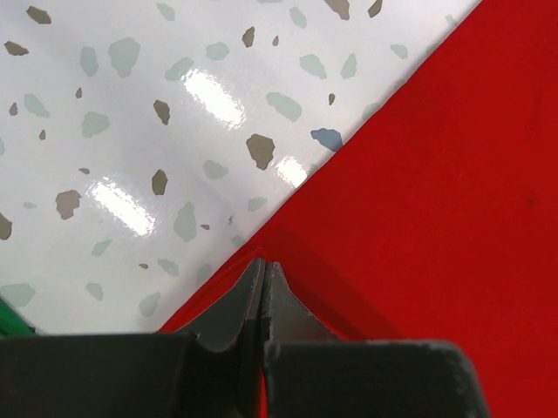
dist the spot at (35,165) to the spot at (127,292), in centimeters? Just the number.
8.4

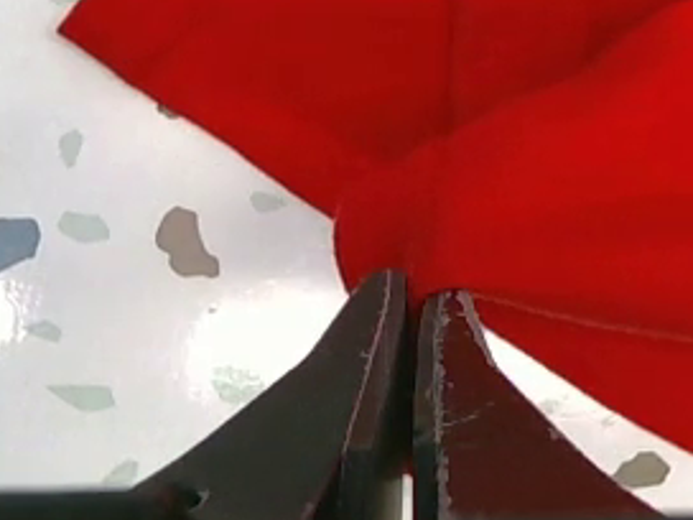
dist the spot at (477,442) to the spot at (523,85), in centimeters? Just the number.
17.9

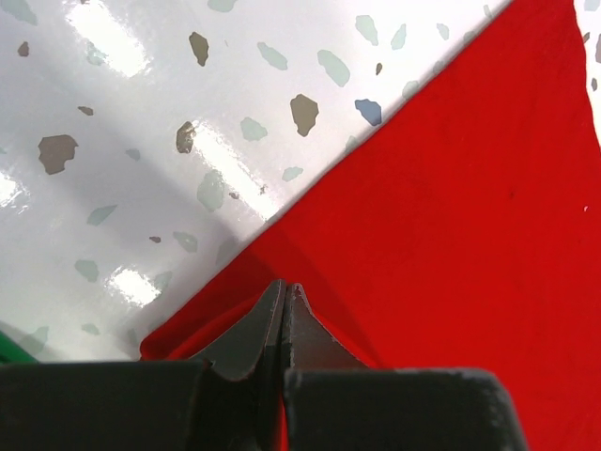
dist the spot at (361,75) to the spot at (124,172), in centimeters? Just the number.
12.4

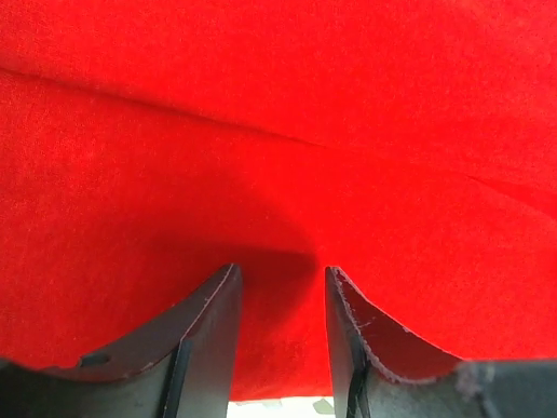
dist the spot at (465,188) to the spot at (420,1), in centimeters? Just the number.
7.8

